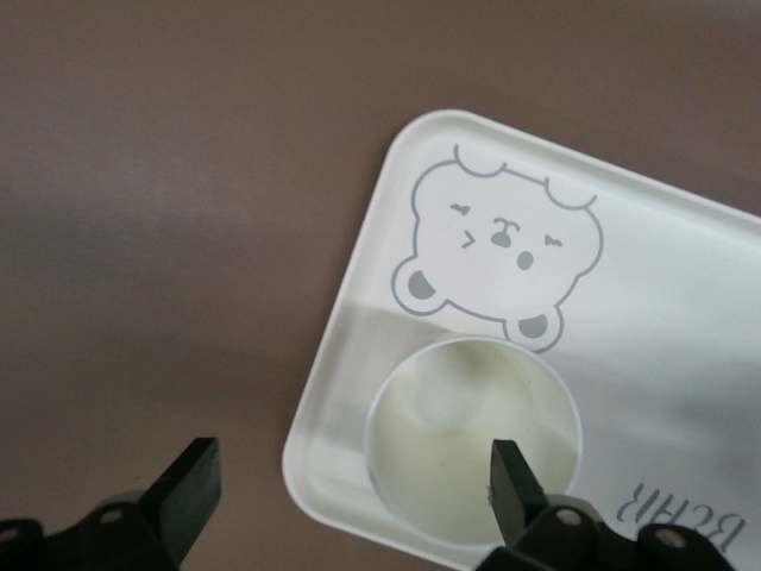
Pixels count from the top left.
1. Find the gripper-frame vertical offset from the pointing axis to the cup near (464, 393). Answer in millimetres.
Up 2 mm.
2. At what distance from the camera does the tray near (624, 278) appear? Answer in millimetres.
240 mm.
3. For a straight-on approach to the tray near (624, 278), what lateral and vertical repositioning does the gripper need first? Answer in millimetres.
Right 136 mm, up 61 mm.
4. how far left or right do the fingers have to go to be in line with the cup near (464, 393)
Answer in millimetres.
Right 52 mm.
5. What distance is the cup near (464, 393) from the camera at? Answer in millimetres.
241 mm.
